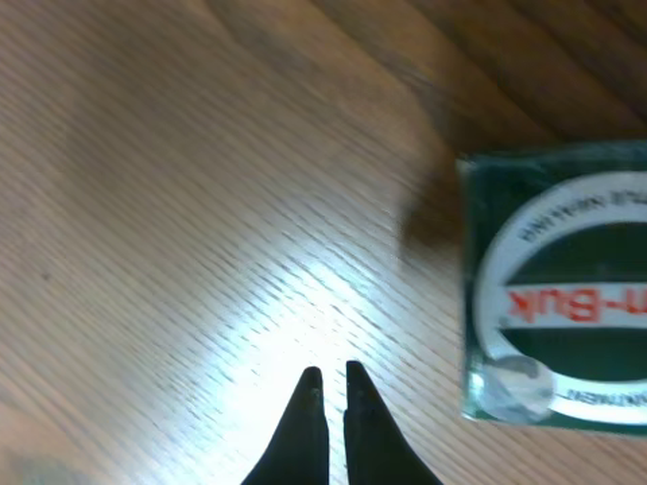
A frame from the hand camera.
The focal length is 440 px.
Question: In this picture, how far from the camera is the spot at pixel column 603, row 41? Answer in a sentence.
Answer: The spot at pixel column 603, row 41 appears at a camera distance of 100mm.

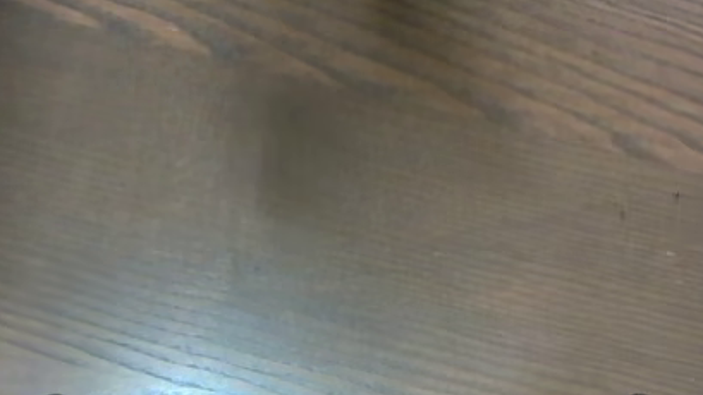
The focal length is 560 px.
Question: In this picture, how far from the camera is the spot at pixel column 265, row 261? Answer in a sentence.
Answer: The spot at pixel column 265, row 261 appears at a camera distance of 306mm.

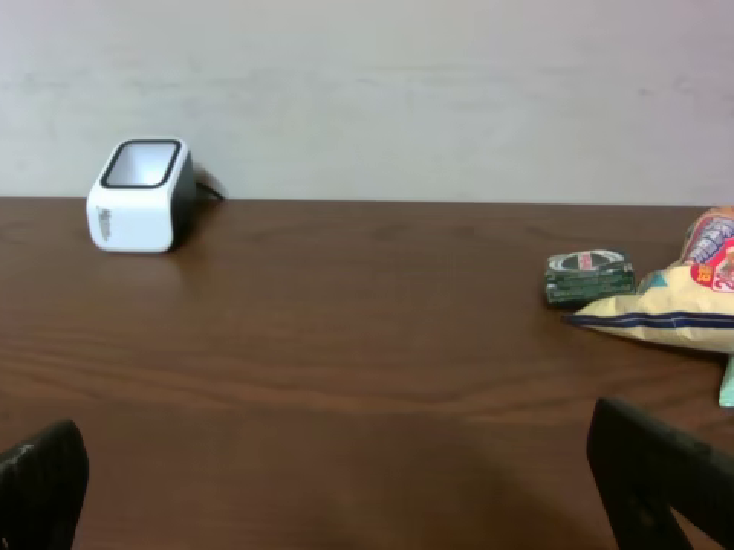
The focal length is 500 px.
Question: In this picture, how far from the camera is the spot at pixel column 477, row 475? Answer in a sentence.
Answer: The spot at pixel column 477, row 475 appears at a camera distance of 284mm.

